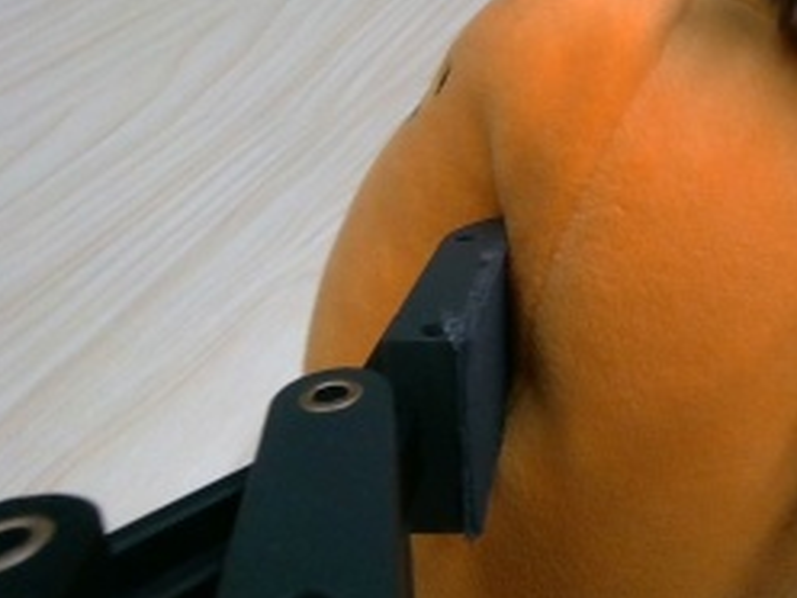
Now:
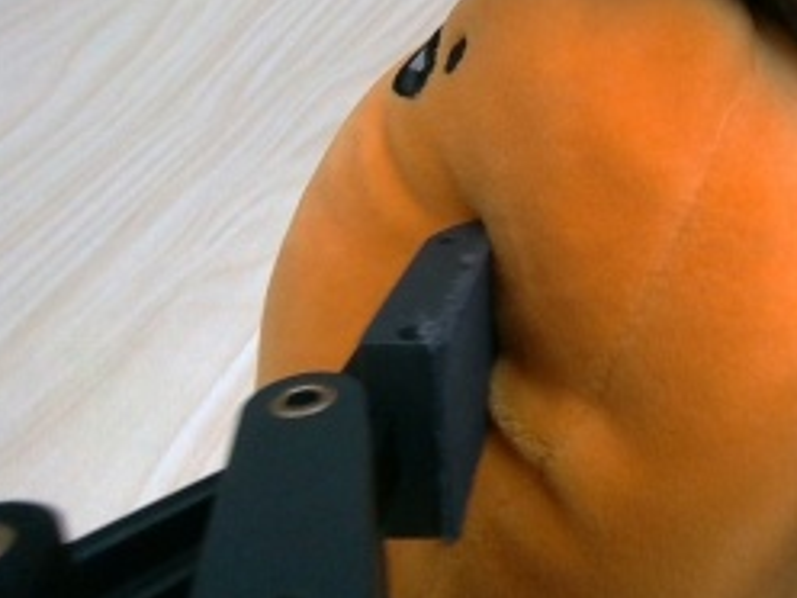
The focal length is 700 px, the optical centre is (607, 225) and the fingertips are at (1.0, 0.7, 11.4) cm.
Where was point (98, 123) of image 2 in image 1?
[202, 123]
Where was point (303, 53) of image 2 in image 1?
[397, 69]
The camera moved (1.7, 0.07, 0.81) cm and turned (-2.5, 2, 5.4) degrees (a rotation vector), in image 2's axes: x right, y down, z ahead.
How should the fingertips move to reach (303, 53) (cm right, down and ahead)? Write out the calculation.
In image 1: (397, 69)
Lens distortion: small
Without the rotation = (397, 69) rotated by (2.5, -2, -5.4) degrees = (352, 57)
Disparity in x = 352 - 303 = 49 px
Pixels from centre = 352 - 607 = -255 px
Depth = (focal length * move right - pixels from centre * move ahead) / disparity = (700 * 1.7 - (-255) * 0.81) / 49 = (1190 - (-206.55)) / 49 = 1396.55 / 49 = 28.5 cm
Right of the camera = (x - centre x) * depth / focal length = (303 - 607) * 28.5 / 700 = -12.4 cm
Down from the camera = (y - centre y) * depth / focal length = (53 - 225) * 28.5 / 700 = -7.0 cm
From the fingertips = (right, down, depth) - fingertips = (-12.4, -7.0, 28.5) - (1.0, 0.7, 11.4) = (-13.4, -7.7, 17.1) cm
Between the fingers? no
